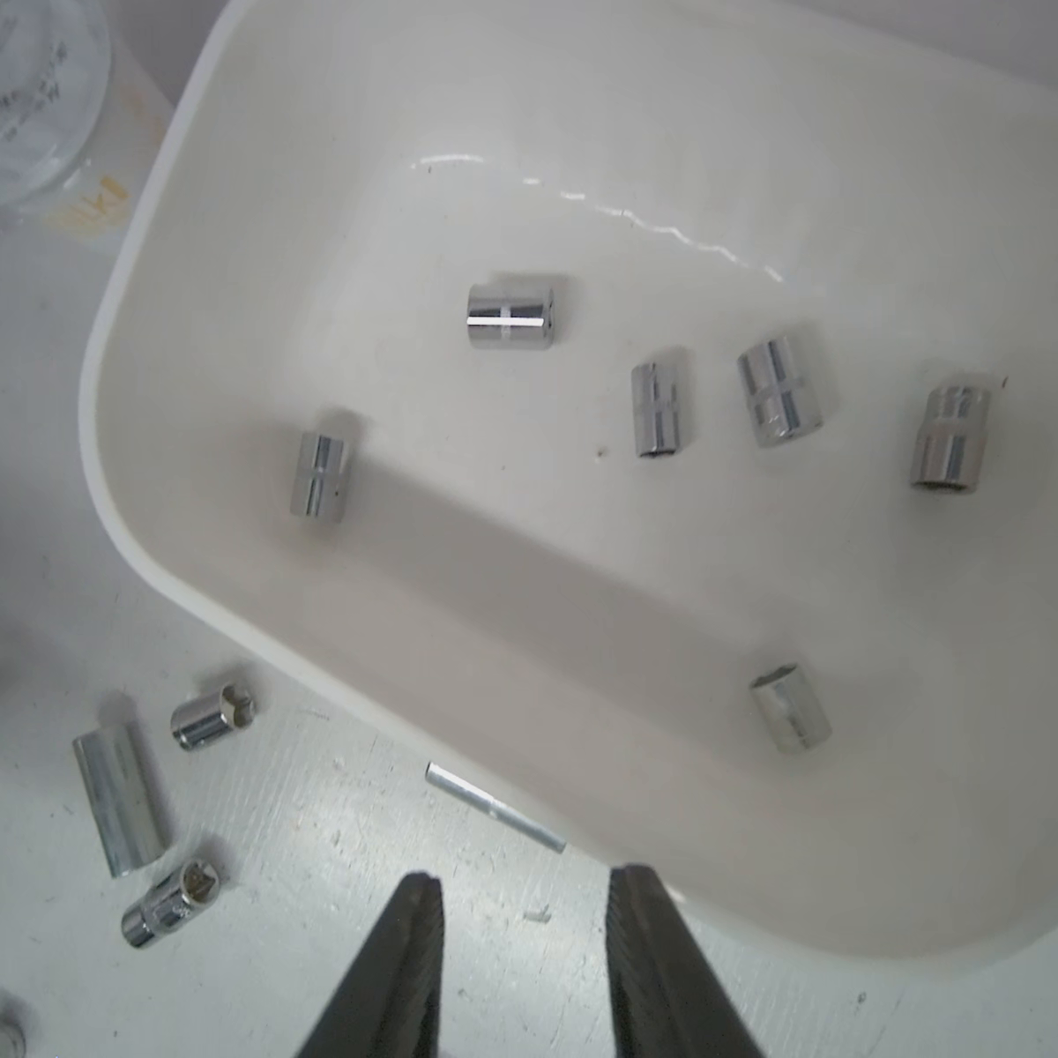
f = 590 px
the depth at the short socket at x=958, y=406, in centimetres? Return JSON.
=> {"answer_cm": 16.5}
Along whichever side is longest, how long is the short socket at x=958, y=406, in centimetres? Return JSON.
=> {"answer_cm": 2.9}
